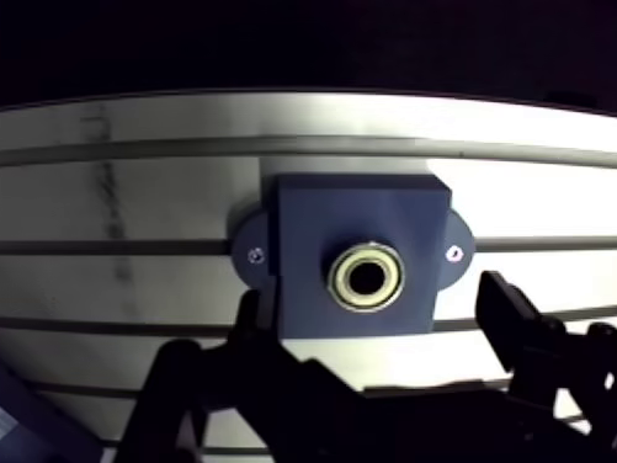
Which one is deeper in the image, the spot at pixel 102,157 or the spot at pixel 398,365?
the spot at pixel 398,365

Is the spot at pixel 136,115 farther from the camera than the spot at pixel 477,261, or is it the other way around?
the spot at pixel 477,261

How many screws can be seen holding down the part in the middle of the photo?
Two screws can be seen.

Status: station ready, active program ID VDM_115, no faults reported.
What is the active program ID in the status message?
The active program ID is VDM_115.

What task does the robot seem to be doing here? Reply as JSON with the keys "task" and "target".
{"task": "approaching a mounted part with an open gripper, perhaps to insert or remove the ring-shaped piece", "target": "metal ring in the blue block"}

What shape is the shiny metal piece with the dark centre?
It is a round ring.

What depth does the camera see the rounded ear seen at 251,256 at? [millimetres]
220 mm

